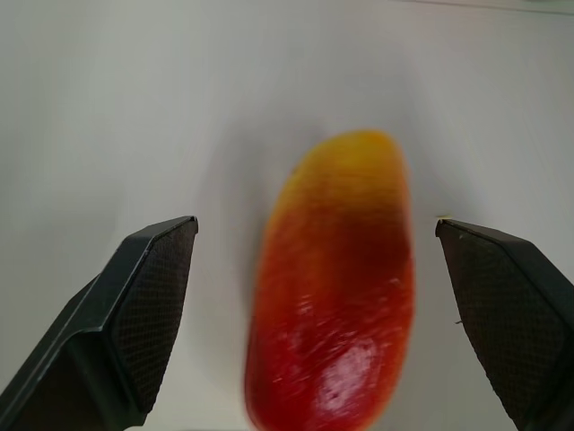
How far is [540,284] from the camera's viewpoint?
0.063 m

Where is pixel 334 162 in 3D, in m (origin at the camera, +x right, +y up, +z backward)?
(0.017, 0.018, -0.120)

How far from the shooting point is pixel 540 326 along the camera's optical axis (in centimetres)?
6.1

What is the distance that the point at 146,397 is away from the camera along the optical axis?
0.221 feet

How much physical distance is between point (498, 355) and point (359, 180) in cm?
6.2

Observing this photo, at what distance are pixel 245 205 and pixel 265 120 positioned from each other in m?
0.049

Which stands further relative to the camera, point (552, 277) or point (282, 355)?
point (282, 355)

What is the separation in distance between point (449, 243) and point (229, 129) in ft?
0.381

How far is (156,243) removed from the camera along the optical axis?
2.88 inches

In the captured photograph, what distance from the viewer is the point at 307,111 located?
0.599ft

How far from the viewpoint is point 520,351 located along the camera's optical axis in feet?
0.216

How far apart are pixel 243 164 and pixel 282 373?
0.098 metres

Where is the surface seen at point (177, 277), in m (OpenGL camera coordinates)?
(-0.025, -0.015, -0.084)

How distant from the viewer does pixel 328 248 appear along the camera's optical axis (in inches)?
4.02

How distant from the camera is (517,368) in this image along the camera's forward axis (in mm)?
67

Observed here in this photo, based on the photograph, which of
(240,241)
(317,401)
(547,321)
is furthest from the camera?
(240,241)

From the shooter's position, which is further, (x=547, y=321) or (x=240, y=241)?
(x=240, y=241)

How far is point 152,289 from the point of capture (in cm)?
7.0

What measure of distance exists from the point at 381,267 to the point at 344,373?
3.0 centimetres

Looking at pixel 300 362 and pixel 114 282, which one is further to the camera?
pixel 300 362

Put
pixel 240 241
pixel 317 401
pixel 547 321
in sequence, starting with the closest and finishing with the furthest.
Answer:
pixel 547 321
pixel 317 401
pixel 240 241

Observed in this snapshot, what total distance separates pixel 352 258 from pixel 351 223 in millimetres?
11

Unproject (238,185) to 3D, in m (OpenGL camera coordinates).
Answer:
(-0.020, 0.013, -0.159)
